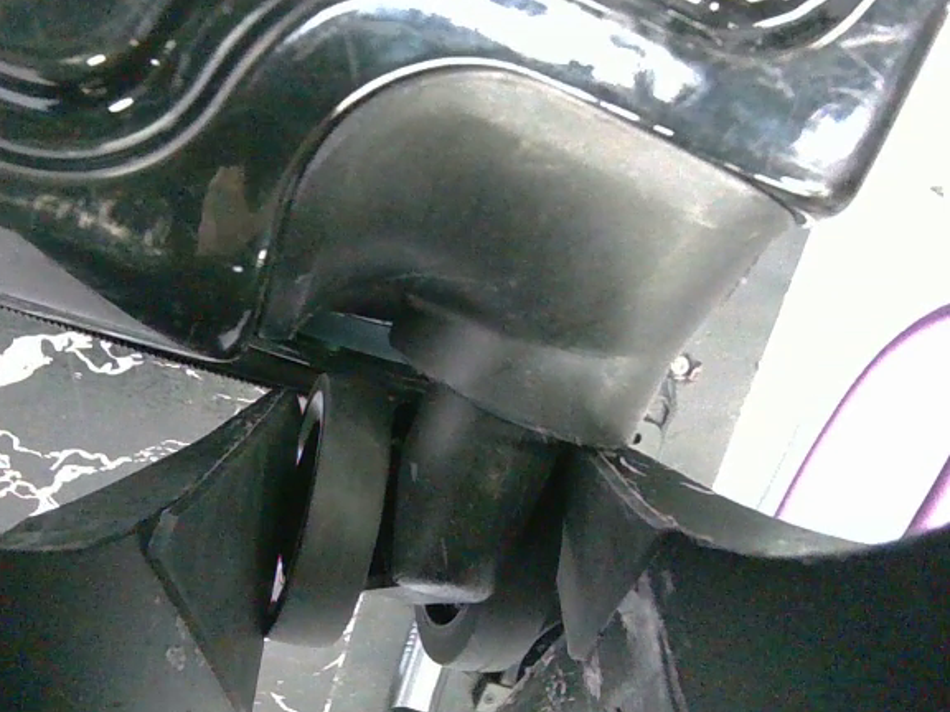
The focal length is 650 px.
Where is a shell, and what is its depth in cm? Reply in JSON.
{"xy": [437, 71], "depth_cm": 7.7}
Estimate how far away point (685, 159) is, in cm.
8.4
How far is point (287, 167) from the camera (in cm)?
7.9
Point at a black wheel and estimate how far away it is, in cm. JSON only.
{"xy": [340, 518], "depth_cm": 11.0}
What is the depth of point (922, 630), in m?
0.030
